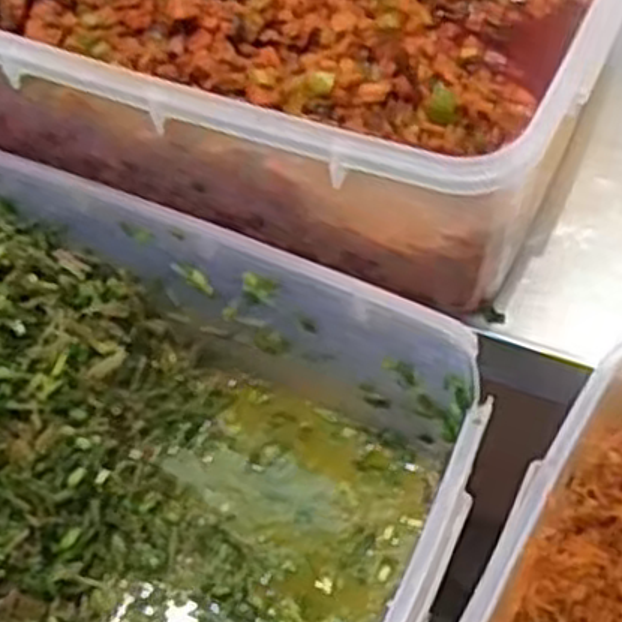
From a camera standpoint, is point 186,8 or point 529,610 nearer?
point 529,610

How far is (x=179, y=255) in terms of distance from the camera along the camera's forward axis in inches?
22.38

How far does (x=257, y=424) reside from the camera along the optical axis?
657mm

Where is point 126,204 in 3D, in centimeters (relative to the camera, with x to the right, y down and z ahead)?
(-9.8, -5.6, 57.6)

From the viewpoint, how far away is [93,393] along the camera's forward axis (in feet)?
2.007

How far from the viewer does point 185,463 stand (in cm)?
62.9

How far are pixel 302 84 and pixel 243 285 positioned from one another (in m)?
0.112

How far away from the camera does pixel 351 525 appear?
1.978ft

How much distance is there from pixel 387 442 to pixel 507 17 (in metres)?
0.281

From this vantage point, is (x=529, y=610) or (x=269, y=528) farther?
(x=269, y=528)

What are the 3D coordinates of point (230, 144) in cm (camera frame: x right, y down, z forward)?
(-3.8, -7.9, 51.0)

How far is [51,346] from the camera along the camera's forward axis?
60.2 centimetres

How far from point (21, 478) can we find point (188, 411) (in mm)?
108

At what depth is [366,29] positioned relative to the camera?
1.967ft

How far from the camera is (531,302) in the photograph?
57.4cm

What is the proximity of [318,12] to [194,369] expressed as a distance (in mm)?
228

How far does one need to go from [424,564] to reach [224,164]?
0.712 ft

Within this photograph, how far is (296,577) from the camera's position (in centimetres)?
59.0

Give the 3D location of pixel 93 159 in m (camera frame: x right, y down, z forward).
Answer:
(-0.117, -0.081, 0.584)

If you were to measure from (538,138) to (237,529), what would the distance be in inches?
11.49
